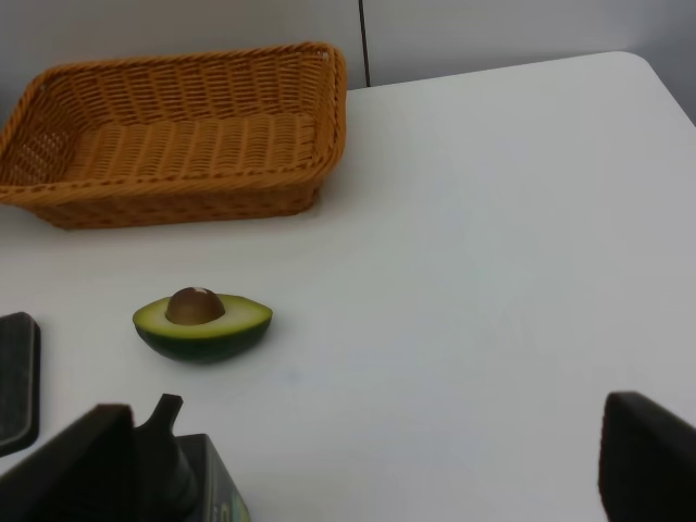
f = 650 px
[request] Which has the larger distance to the camera, the surface at (x=482, y=373) or the tan basket seen at (x=174, y=201)?
[reply] tan basket seen at (x=174, y=201)
[request] Which has the larger distance to the camera, the surface at (x=250, y=345) or the surface at (x=409, y=448)?
[reply] surface at (x=250, y=345)
[request] Which has the larger distance to the camera, the surface at (x=288, y=181) or the surface at (x=487, y=19)?
[reply] surface at (x=487, y=19)
[request] Is it more than 30 cm from the camera to the surface at (x=492, y=431)? Yes or no?
[reply] Yes.
[request] If you stretched a string from the surface at (x=231, y=305) straight to the tan basket seen at (x=174, y=201), how long would it be in cm?
[reply] 11.4
[request] What distance separates the surface at (x=231, y=305) from the camera in cm?
[reply] 45.8
